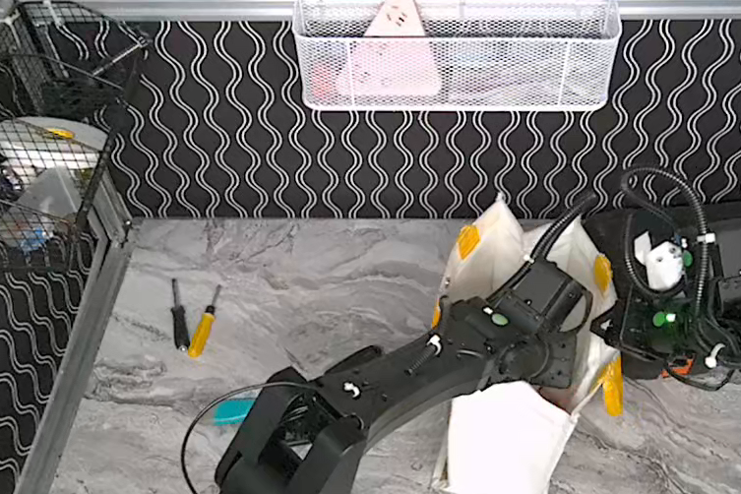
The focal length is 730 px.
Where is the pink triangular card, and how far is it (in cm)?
(391, 59), 88.1 cm
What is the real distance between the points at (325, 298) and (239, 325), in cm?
13.5
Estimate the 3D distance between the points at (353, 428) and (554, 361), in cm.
36.9
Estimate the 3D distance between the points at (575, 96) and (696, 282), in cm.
35.2
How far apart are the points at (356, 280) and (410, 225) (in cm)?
16.1
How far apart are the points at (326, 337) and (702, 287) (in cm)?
58.3
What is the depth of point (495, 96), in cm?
92.1
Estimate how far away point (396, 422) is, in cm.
60.8
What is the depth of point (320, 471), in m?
0.535
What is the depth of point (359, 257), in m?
1.166
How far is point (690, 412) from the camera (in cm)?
101.2
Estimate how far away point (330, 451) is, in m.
0.531
